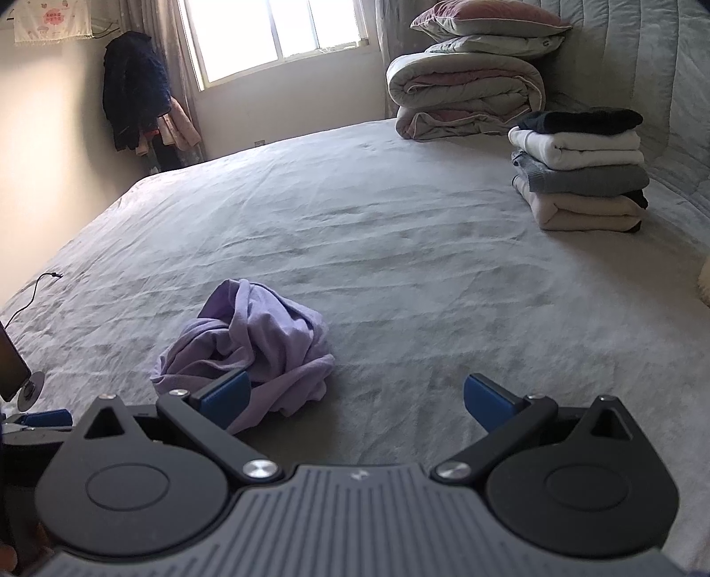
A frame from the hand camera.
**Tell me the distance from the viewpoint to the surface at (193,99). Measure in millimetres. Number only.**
2147

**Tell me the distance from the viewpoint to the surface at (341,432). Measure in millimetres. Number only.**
238

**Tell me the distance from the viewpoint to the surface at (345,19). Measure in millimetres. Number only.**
1943

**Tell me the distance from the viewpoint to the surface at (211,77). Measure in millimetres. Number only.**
2159

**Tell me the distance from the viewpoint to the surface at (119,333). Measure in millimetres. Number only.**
404

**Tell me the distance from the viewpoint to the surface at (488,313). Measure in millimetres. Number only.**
312

